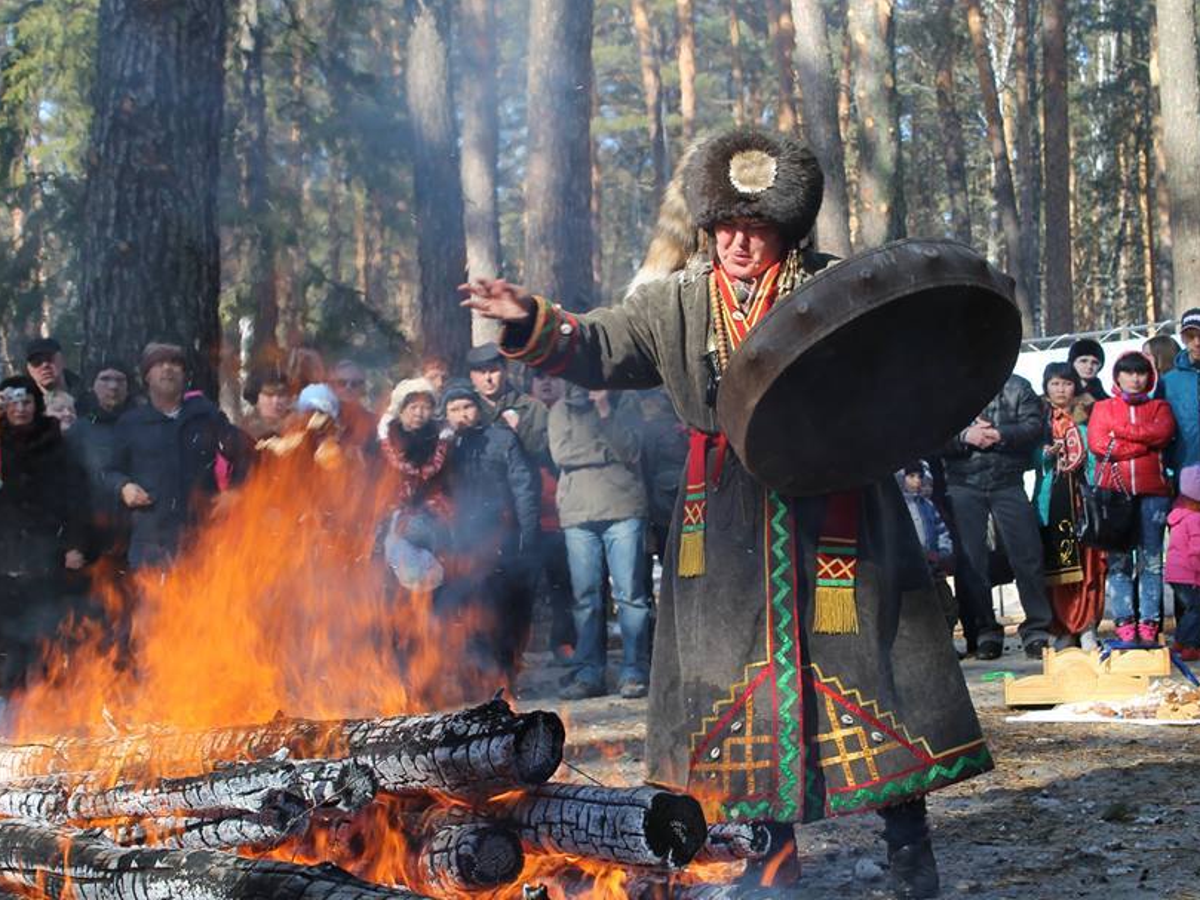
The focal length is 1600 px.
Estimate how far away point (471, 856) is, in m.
4.10
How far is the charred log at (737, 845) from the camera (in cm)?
432.4
